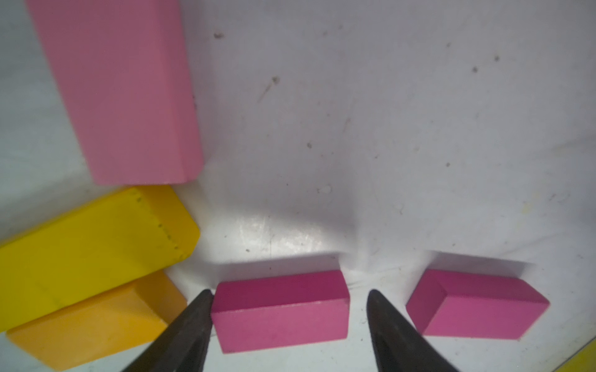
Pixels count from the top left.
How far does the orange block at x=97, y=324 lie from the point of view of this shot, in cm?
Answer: About 8.5 cm
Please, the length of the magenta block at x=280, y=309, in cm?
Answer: About 5.9 cm
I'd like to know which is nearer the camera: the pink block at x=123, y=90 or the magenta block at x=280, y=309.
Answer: The pink block
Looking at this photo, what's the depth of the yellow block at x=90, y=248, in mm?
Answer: About 73 mm
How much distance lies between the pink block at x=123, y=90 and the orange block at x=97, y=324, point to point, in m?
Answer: About 0.091 m
